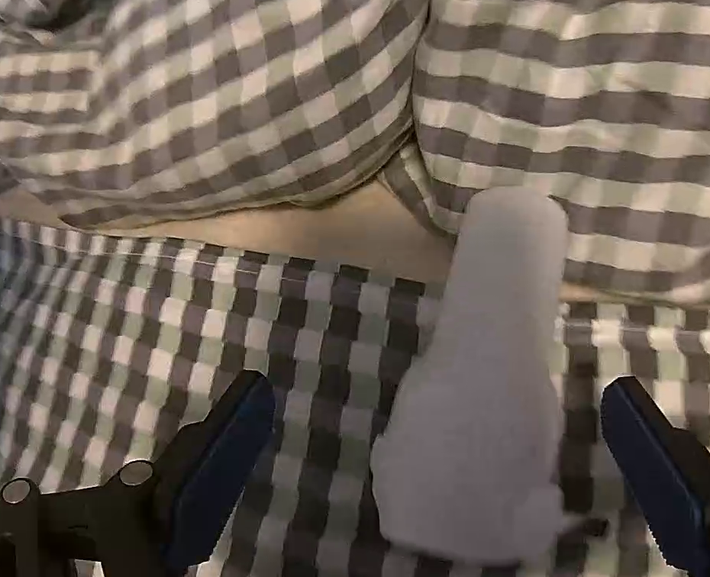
[request] is the checked sheet located at (58, 362) closer than 0.08m to the camera
(yes/no)
Not visible? Then just say "none".
[reply] No.
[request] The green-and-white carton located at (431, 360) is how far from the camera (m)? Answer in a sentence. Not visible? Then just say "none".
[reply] none
[request] How far into the scene is point (140, 416), counting from the camera (m)? Answer in a sentence.
[reply] Looking through the camera, point (140, 416) is about 0.150m away.
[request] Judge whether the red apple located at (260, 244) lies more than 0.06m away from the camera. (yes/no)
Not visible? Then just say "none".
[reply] none
[request] Camera distance of point (195, 383) (m)? Answer in a sentence.
[reply] The camera's distance to point (195, 383) comes out to 0.152m.
[request] At which pixel can you see a rumpled checked duvet, and how far away, in m? Not visible? Then just say "none".
[reply] (593, 42), 0.102m
